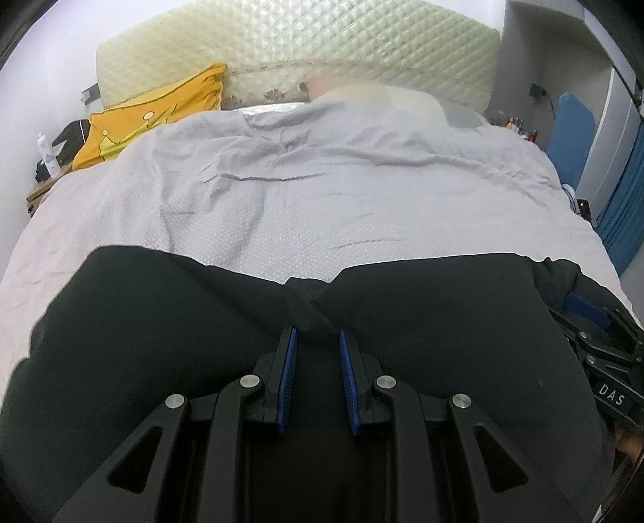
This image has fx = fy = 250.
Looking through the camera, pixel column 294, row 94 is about 79.0 centimeters away.
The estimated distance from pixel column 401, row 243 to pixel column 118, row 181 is 52.6 centimeters.
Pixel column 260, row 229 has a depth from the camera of 33.7 centimeters.
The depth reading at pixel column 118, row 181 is 35.2 centimeters.
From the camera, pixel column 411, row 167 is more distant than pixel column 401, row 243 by 11.9 centimeters.
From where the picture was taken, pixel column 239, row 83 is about 72.5 centimeters away.
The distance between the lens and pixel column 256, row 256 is 30.6 centimeters.
